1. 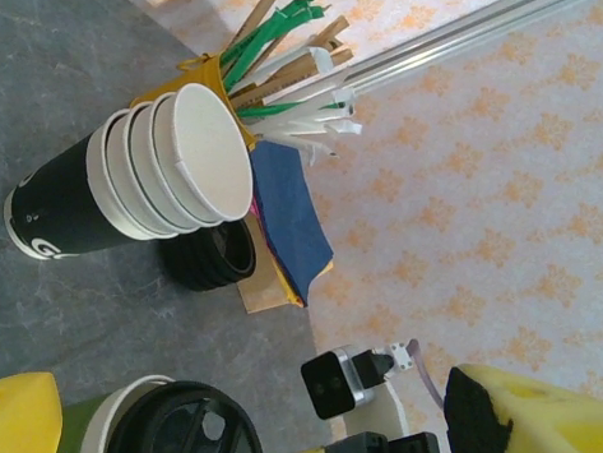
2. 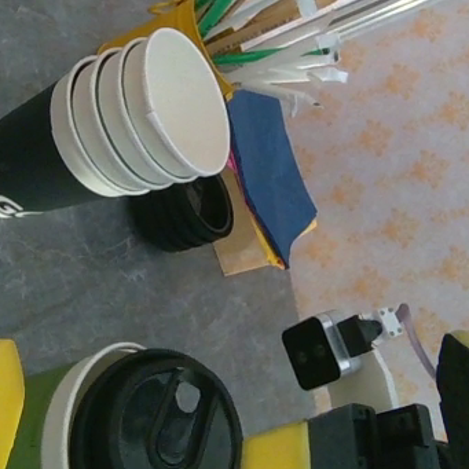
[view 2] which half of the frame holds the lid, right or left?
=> Left.
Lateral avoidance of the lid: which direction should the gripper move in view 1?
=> Right.
